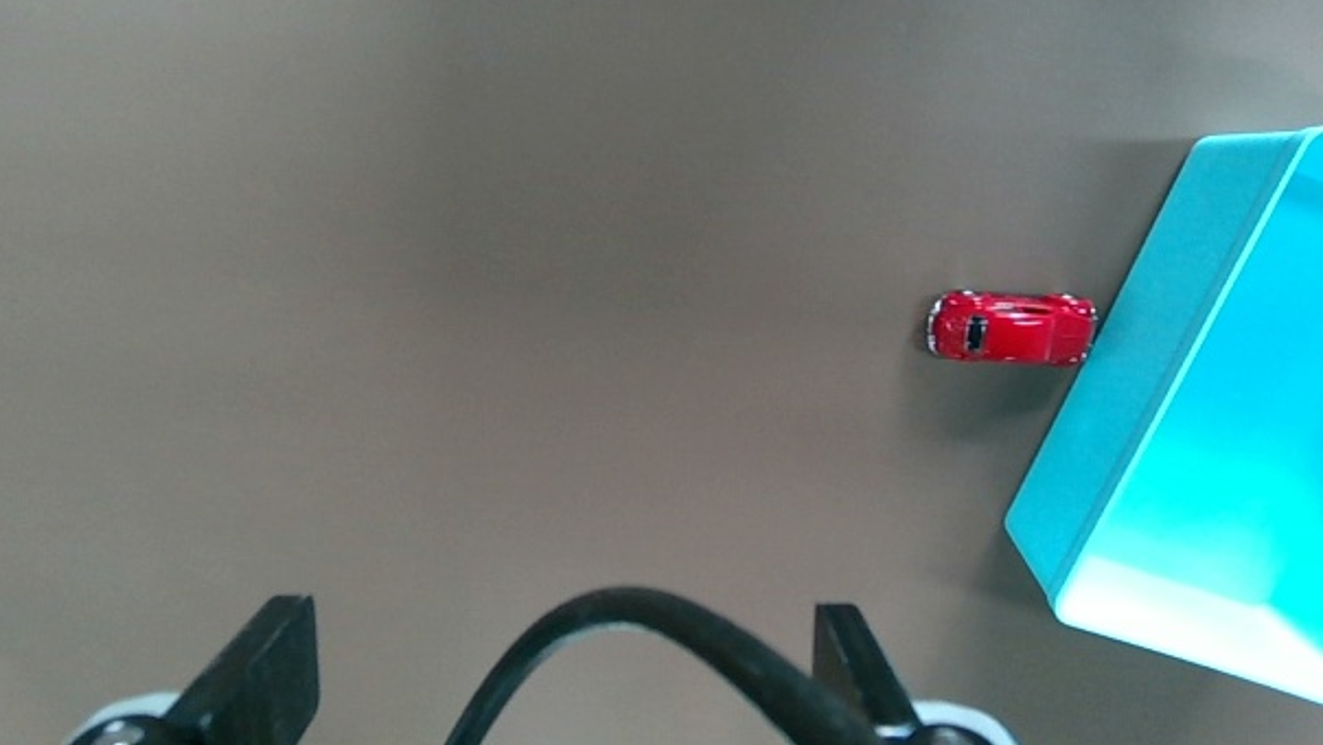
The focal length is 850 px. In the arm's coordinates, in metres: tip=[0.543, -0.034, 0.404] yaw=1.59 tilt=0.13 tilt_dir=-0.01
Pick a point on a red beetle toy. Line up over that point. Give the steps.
Red beetle toy: pixel (975, 327)
Going straight down, the gripper lands at: (572, 613)
Gap right in the picture ≈ 0.233 m
Gap up in the picture ≈ -0.045 m, after correcting for the viewing angle (in raw pixels, the point is above the landing spot)
Picture right, in the arm's axes = (cos(yaw), sin(yaw)) = (cos(1.59), sin(1.59)) = (-0.019, 1.000)
Picture up, in the arm's axes = (-sin(yaw), cos(yaw)) = (-1.000, -0.019)
Move = gap right × picture right + gap up × picture up = 0.233 × (-0.019, 1.000) + (-0.045) × (-1.000, -0.019) = (0.041, 0.234) m
Target = tip + move = (0.543, -0.034) + (0.041, 0.234) = (0.584, 0.200) m
Length of the move = √(0.041² + 0.234²) = 0.238 m
Lined up before the move (within 0.02 m)? 0.238 ≥ 0.02, so no
